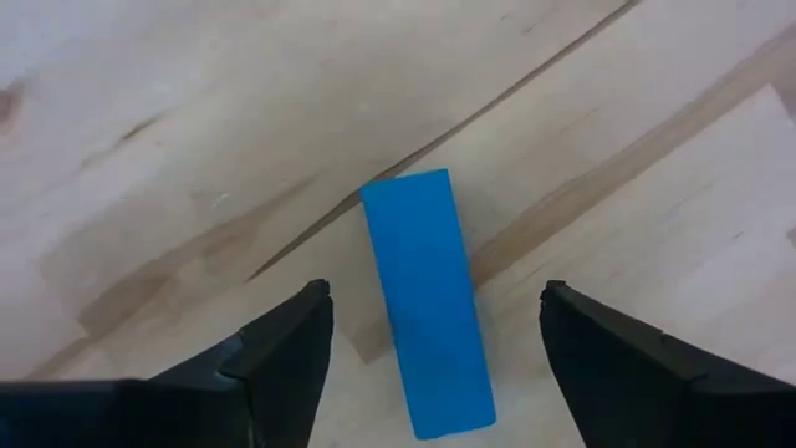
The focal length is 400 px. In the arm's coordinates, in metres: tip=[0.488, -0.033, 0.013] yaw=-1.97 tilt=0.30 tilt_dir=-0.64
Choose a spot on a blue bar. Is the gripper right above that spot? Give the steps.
Blue bar: at (424, 299)
Where the gripper would land: (438, 297)
Error right in the image ≈ -0.003 m
Error up in the image ≈ -0.001 m
Image right, in the arm's axes = (cos(yaw), sin(yaw)) = (cos(-1.97), sin(-1.97)) = (-0.389, -0.921)
Image up, in the arm's axes = (-sin(yaw), cos(yaw)) = (0.921, -0.389)
Move = error right × image right + error up × image up = -0.003 × (-0.389, -0.921) + (-0.001) × (0.921, -0.389) = (0.000, 0.003) m
Target = tip + move = (0.488, -0.033) + (0.000, 0.003) = (0.488, -0.030) m
Length of the move = √(0.000² + 0.003²) = 0.003 m
Lined up (within 0.02 m)? 0.003 < 0.02, so yes
